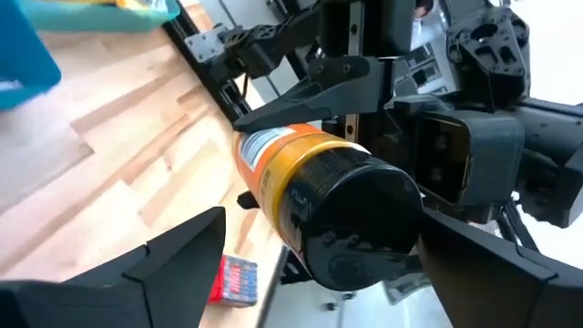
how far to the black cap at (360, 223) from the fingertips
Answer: The distance separating the black cap at (360, 223) from the fingertips is 0.024 m.
